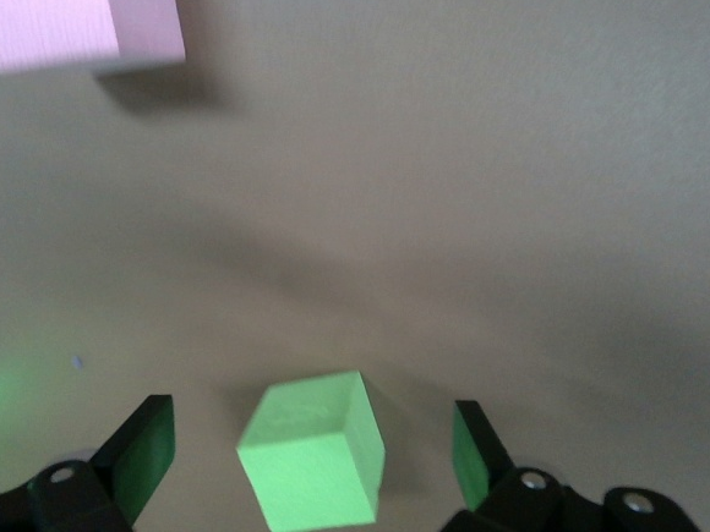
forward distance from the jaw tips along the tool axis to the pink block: 36 millimetres
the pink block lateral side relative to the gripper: left
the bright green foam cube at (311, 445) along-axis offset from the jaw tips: 65 millimetres
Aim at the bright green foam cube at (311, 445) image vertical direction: down
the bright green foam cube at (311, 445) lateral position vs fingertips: left: 6 millimetres
